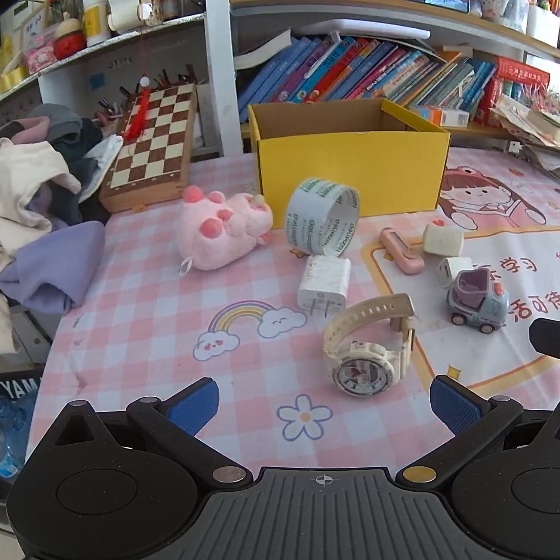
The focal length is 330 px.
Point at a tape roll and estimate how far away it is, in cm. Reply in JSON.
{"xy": [323, 209], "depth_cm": 29.3}
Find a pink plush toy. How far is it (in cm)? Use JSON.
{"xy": [217, 231], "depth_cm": 28.7}
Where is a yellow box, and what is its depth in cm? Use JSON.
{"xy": [374, 146], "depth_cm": 34.1}
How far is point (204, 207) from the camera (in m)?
0.303
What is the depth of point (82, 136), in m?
0.427
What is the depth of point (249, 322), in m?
0.293
